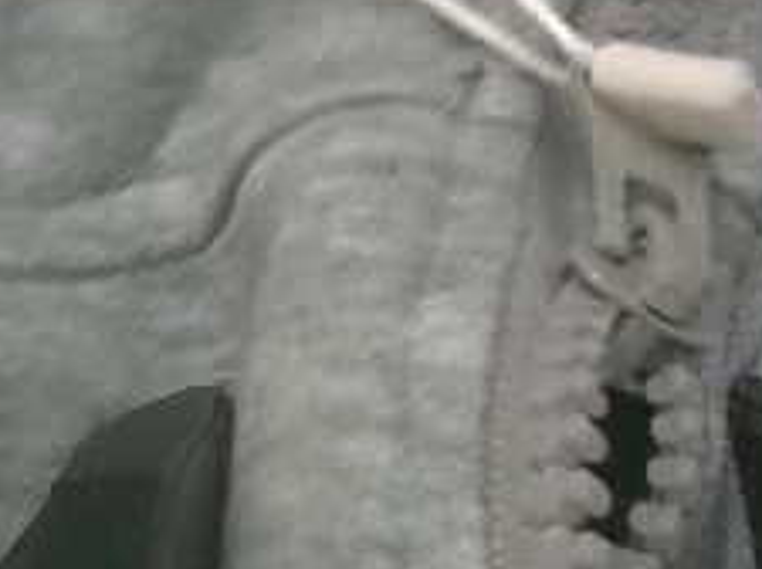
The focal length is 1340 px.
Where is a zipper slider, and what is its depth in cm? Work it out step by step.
Position in the image: (665, 110)
Endpoints: (672, 52), (672, 330)
Size in the image = 330 − 52 = 278 px
True size ≈ 2.0 cm
Depth = focal length × true size ÷ size in the image = 1340 × 2.0 ÷ 278 = 9.6 cm
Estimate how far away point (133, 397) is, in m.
0.103
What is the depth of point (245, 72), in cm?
11.3
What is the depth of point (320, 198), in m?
0.104
